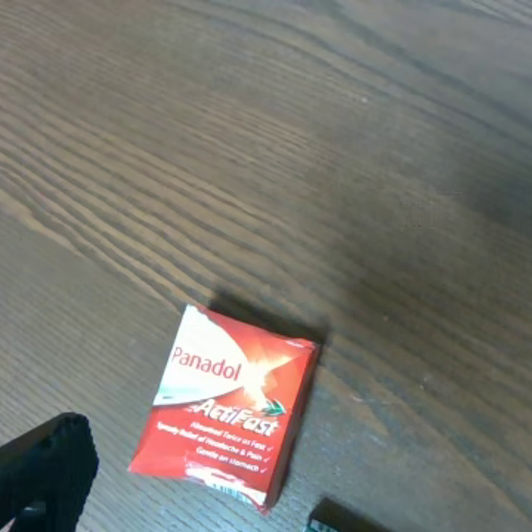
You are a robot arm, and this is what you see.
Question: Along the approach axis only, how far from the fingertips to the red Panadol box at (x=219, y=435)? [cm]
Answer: The forward offset of the red Panadol box at (x=219, y=435) from the gripper's fingertips along the gripper's pointing direction is 9.7 centimeters.

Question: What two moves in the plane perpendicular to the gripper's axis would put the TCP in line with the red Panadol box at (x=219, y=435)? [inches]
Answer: To line the gripper up with the red Panadol box at (x=219, y=435) in its own frame, it should move 1.7 inches to the left and 3.9 inches down.

